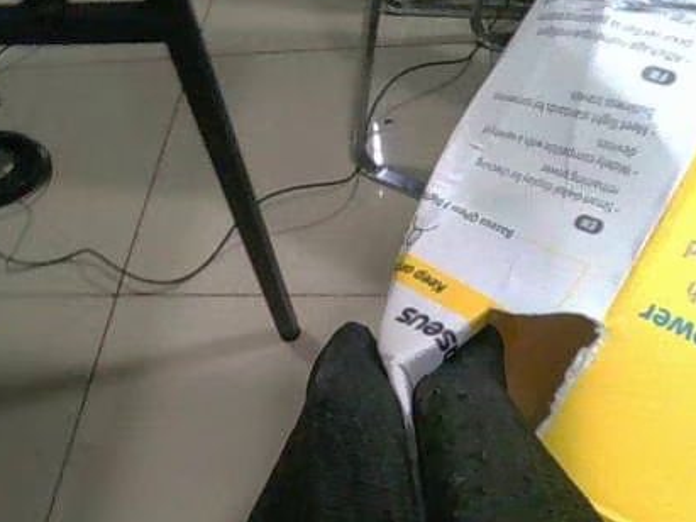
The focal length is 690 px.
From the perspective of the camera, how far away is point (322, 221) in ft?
3.38

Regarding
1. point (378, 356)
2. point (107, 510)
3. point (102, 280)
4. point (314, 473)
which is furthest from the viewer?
point (102, 280)

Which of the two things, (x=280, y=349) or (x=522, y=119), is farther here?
(x=280, y=349)

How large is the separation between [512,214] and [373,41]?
83.7 cm

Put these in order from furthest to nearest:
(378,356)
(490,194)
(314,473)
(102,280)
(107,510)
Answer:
1. (102,280)
2. (107,510)
3. (490,194)
4. (378,356)
5. (314,473)

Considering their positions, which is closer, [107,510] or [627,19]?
[627,19]

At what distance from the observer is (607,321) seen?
0.311ft

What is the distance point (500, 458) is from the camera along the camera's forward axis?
6.5 centimetres

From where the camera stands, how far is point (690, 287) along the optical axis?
0.311 ft

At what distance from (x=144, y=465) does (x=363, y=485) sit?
84.5 cm

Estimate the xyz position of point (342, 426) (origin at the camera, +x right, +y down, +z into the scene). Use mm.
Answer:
(0, 17, 69)

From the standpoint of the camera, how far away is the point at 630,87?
0.365ft

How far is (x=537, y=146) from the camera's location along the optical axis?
112 millimetres

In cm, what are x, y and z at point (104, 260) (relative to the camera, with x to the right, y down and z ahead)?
(-36.3, -0.1, 102.9)

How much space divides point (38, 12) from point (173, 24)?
4.15 inches

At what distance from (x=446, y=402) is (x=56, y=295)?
1022 mm

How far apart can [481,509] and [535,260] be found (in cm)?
5.0

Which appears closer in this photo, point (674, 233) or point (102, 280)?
point (674, 233)

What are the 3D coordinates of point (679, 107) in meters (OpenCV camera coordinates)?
(0.051, -0.024, 0.109)

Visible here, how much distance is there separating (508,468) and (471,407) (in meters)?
0.01

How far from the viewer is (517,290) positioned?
0.10 m

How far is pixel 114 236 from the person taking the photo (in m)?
1.05

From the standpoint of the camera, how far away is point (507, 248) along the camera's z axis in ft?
0.34
